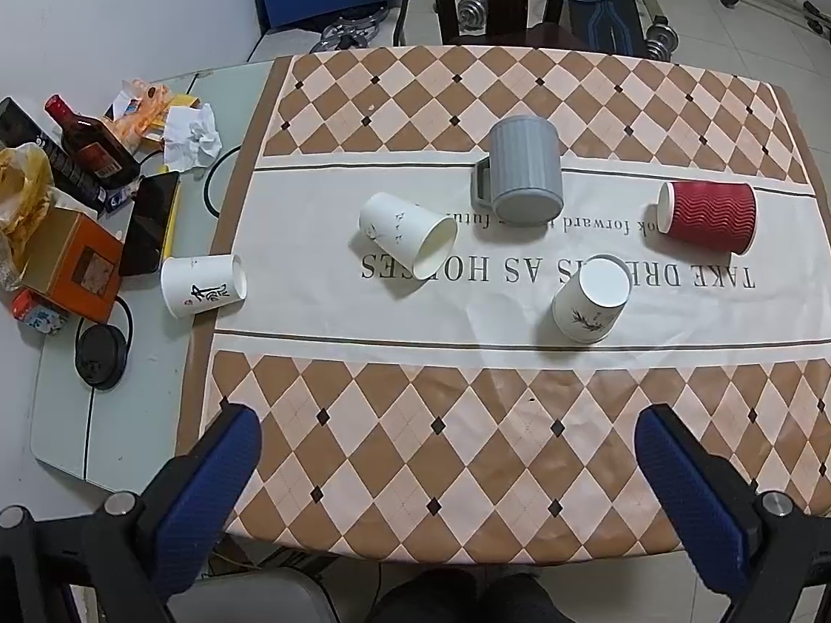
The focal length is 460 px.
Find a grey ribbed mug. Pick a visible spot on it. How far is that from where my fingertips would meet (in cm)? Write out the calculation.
Where the fingertips would meet: pixel (444, 391), depth ≈ 13.1 cm
Grey ribbed mug: pixel (517, 180), depth ≈ 45.2 cm
Ahead = object depth − fingertip depth = 45.2 − 13.1 = 32.1 cm
Right of the fingertips ≈ 7.4 cm
Down from the fingertips ≈ -12.9 cm
Distance = √(ahead² + right² + down²) = √(32.1² + 7.4² + (-12.9)²) = 35.4 cm
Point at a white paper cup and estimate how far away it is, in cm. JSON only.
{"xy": [419, 237], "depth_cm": 44.0}
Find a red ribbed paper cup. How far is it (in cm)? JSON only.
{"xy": [702, 214], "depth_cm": 44.4}
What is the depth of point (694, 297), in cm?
47.1
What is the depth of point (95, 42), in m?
0.51
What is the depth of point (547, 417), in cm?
43.3
